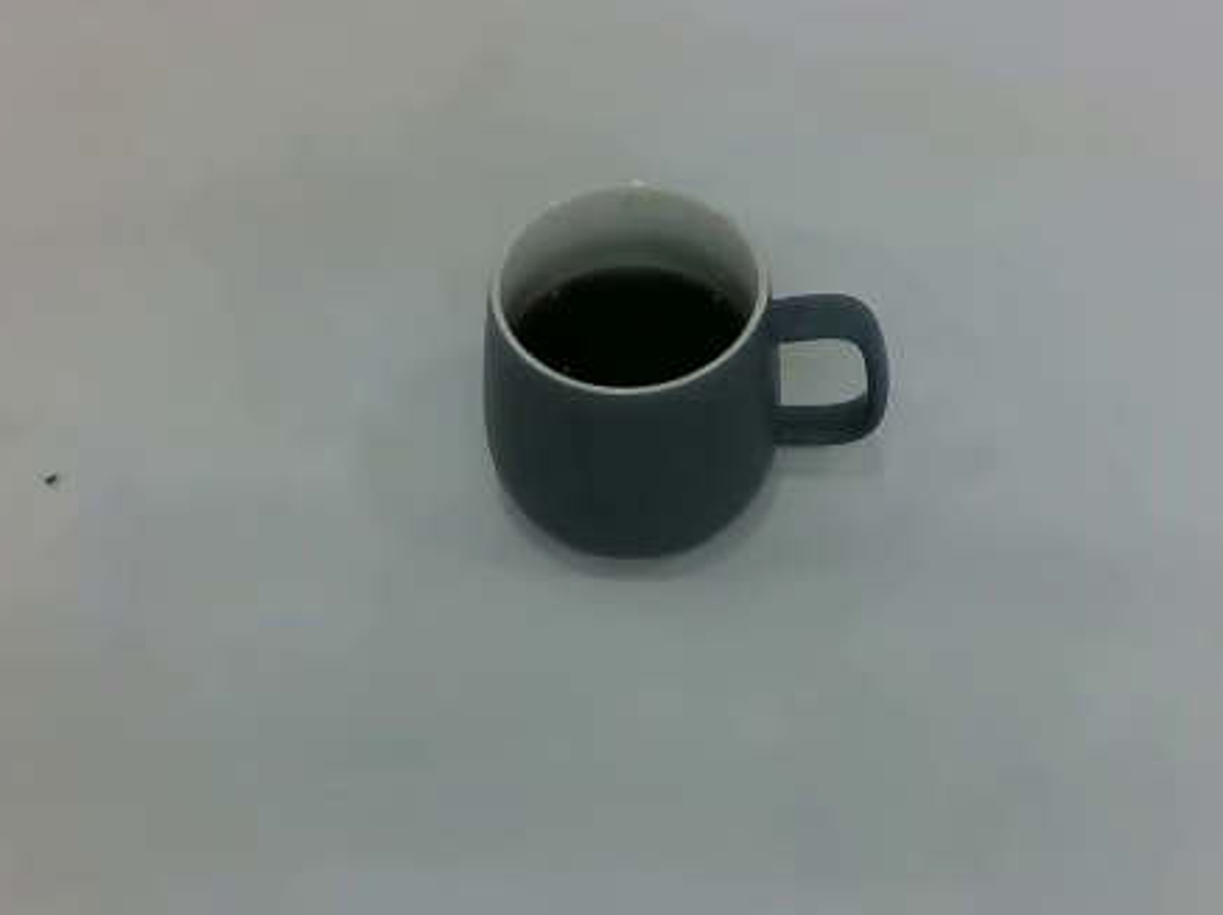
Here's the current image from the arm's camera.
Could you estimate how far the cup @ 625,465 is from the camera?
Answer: 0.513 metres
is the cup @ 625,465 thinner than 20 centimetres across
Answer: yes
